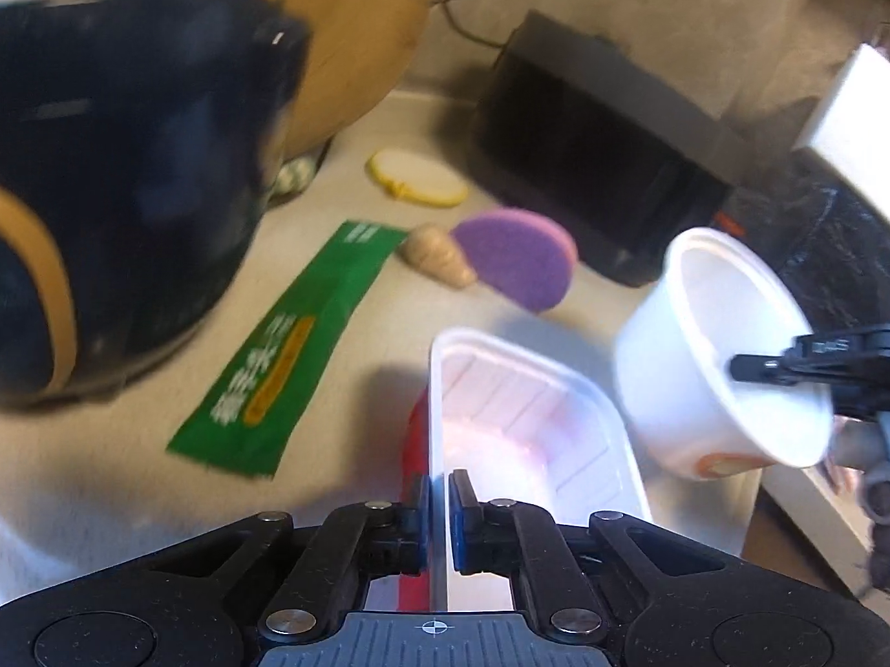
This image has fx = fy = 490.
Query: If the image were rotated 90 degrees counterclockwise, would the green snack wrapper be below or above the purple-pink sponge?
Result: Below
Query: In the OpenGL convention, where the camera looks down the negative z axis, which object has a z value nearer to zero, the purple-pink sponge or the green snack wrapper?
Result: The green snack wrapper
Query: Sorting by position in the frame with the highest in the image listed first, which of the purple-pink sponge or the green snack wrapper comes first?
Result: The purple-pink sponge
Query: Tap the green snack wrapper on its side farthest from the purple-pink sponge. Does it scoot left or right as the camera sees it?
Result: Right
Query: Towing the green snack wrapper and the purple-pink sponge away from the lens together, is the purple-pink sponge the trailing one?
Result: No
